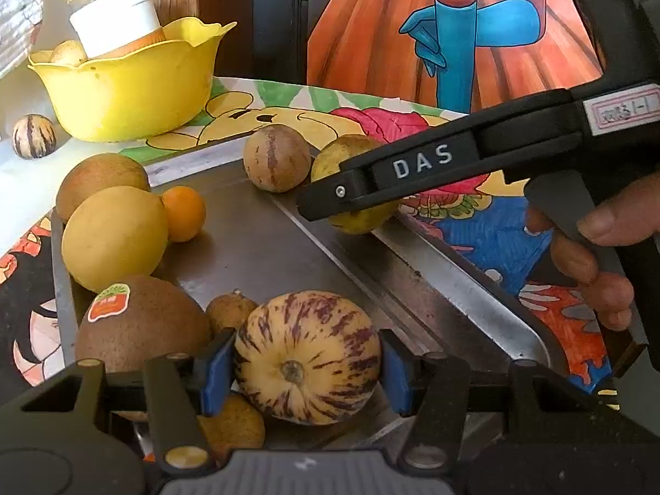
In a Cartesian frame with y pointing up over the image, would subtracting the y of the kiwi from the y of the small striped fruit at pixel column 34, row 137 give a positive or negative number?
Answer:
positive
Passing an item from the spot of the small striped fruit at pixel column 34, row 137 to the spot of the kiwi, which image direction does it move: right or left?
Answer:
right
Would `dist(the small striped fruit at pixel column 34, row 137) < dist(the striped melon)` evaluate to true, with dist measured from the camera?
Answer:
no
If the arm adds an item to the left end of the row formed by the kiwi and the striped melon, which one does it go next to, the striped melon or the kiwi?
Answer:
the kiwi
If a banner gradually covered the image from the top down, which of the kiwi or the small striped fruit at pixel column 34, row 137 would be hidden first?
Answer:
the small striped fruit
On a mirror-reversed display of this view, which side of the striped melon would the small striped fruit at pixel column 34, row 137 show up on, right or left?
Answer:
right
